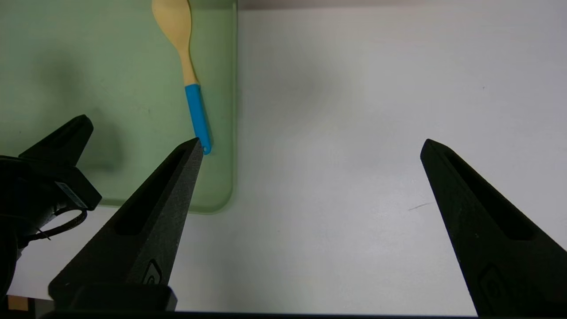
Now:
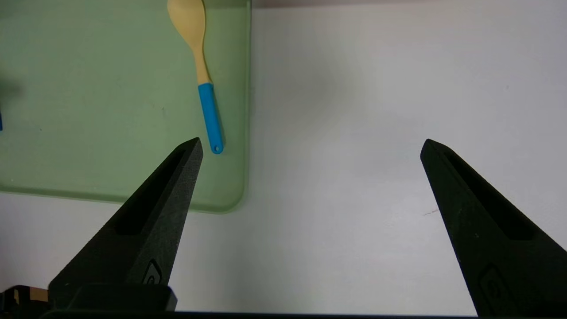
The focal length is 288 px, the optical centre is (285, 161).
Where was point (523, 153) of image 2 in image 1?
[504, 147]
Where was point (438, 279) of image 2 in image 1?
[426, 273]
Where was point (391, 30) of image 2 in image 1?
[376, 30]
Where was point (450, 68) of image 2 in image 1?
[433, 67]
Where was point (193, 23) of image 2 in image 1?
[179, 23]
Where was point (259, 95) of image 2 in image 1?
[246, 96]
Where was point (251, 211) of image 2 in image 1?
[241, 211]
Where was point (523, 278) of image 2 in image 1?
on the gripper
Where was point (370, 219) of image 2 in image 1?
[359, 216]
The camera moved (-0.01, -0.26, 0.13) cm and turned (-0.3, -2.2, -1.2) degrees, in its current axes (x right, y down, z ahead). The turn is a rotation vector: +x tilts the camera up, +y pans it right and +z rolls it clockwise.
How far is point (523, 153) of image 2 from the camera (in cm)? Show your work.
In image 1: (504, 147)
Lens distortion: small
Corrected for the turn = (504, 147) rotated by (0.3, 2.2, 1.2) degrees = (522, 150)
Shift in y = 150 - 153 = -3 px, too small to triangulate
Depth ≈ 27.0 cm
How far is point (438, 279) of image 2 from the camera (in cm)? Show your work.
In image 1: (426, 273)
Lens distortion: small
Corrected for the turn = (426, 273) rotated by (0.3, 2.2, 1.2) degrees = (437, 277)
Shift in y = 277 - 279 = -2 px, too small to triangulate
Depth ≈ 29.6 cm
